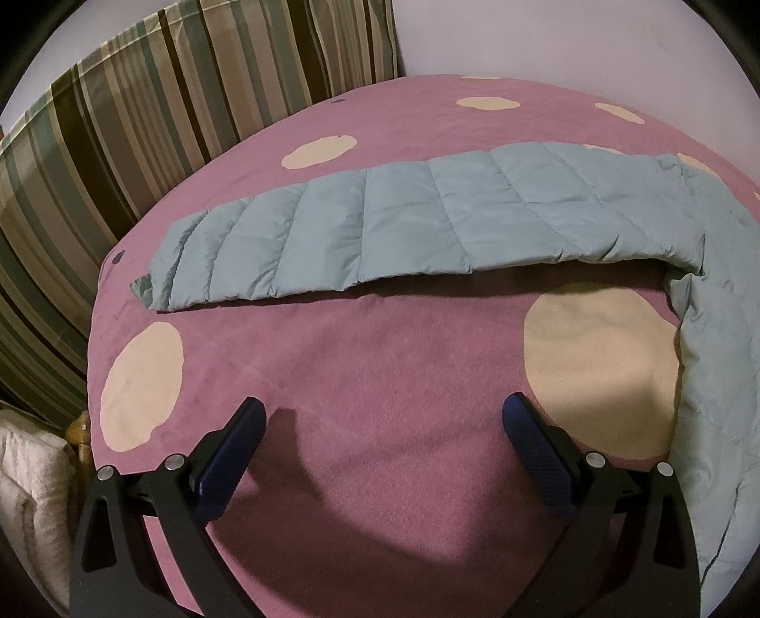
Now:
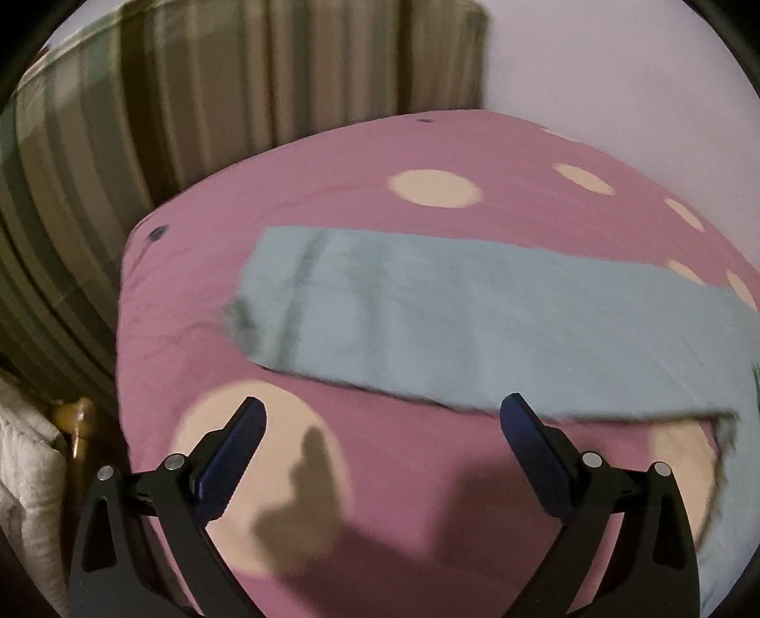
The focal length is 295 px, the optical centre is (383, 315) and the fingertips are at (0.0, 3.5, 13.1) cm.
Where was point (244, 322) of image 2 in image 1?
[147, 286]
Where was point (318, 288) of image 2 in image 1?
[189, 247]
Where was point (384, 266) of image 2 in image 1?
[233, 220]
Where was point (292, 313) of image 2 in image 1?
[173, 268]
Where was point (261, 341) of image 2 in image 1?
[153, 292]
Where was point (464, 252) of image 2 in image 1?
[310, 188]
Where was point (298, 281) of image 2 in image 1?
[179, 247]
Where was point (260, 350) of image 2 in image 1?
[153, 299]
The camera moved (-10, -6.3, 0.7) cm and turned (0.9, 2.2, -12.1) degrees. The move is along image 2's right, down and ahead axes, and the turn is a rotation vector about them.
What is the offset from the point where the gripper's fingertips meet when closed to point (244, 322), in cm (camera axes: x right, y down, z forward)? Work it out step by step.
In image 1: (147, 286)
Lens distortion: too large to triangulate
Depth by eye ≈ 16.1 cm
Right of the camera ≈ -8.2 cm
Down from the camera ≈ 0.4 cm
From the fingertips = (right, down, depth) - fingertips = (-8.2, 0.4, 16.1) - (0.0, 3.5, 13.1) = (-8.2, -3.1, 3.0) cm
Between the fingers? no
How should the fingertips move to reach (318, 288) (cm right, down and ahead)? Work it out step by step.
In image 1: (189, 247)
Lens distortion: too large to triangulate
Depth by eye ≈ 17.1 cm
Right of the camera = (x - centre x) * depth / focal length = (318 - 383) * 17.1 / 295 = -3.8 cm
Down from the camera = (y - centre y) * depth / focal length = (288 - 315) * 17.1 / 295 = -1.6 cm
From the fingertips = (right, down, depth) - fingertips = (-3.8, -1.6, 17.1) - (0.0, 3.5, 13.1) = (-3.8, -5.1, 4.0) cm
Between the fingers? no
